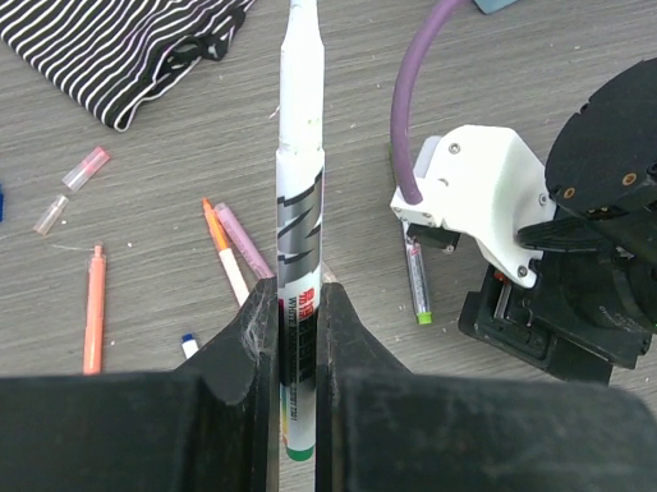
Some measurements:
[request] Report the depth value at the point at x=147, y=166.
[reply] approx. 38.3cm
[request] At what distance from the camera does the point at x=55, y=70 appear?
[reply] approx. 38.6cm
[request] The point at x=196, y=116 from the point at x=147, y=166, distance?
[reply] approx. 5.6cm
